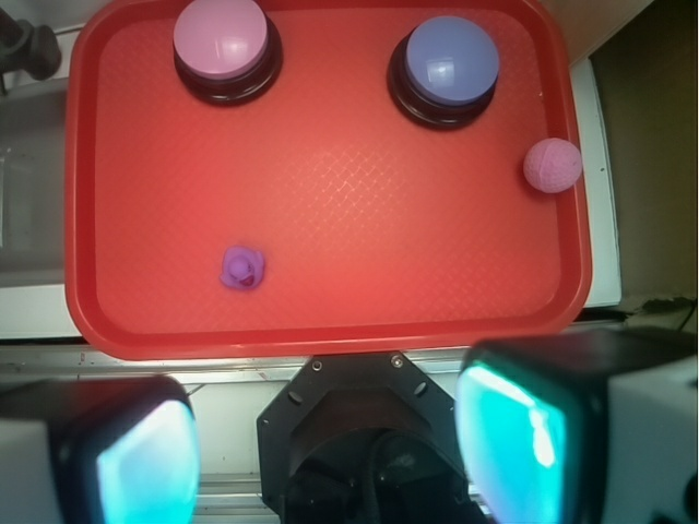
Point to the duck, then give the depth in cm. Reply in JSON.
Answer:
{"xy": [243, 270], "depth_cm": 25.5}

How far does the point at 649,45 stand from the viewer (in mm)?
241

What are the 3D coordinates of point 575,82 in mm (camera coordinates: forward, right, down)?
(302, 217, -165)

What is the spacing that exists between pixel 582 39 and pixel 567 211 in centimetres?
13.9

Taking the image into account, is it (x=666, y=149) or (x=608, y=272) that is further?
(x=608, y=272)

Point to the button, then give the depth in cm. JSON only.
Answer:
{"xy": [445, 67], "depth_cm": 25.9}

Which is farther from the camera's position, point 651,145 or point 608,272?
point 608,272

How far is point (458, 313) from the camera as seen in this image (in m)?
0.28

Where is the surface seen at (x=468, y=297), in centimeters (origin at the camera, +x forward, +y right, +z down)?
(28.4, 10.8, 2.4)

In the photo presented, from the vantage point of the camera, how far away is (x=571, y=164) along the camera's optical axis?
0.840 ft

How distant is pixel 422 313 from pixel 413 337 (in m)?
0.02

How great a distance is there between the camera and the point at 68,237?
263 millimetres

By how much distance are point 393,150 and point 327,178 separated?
59 millimetres

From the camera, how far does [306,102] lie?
0.29 metres

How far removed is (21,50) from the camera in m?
0.27

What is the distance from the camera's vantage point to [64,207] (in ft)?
0.87

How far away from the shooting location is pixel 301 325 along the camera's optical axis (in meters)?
0.28

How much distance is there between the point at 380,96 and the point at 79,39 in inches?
10.10

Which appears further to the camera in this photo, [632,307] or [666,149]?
[632,307]
